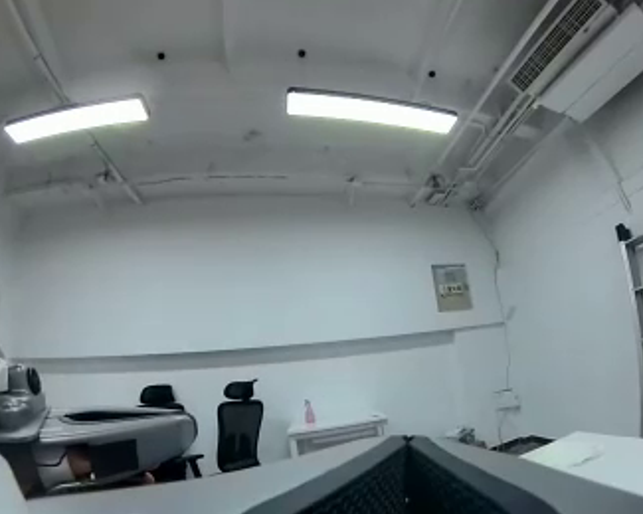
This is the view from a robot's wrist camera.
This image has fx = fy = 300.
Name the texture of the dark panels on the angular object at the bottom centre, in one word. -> Mesh
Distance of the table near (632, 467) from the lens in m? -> Maybe 0.34 meters.
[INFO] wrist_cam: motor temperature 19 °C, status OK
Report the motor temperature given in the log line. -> The motor temperature is 19 °C.
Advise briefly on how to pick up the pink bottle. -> Grip it gently and keep upright
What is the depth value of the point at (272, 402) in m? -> 2.42 meters from the camera.
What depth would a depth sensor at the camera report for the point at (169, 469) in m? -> Looks like 1.94 meters.
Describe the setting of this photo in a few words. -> A plain white-walled indoor room
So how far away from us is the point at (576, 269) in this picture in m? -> I'd say 1.77 meters.
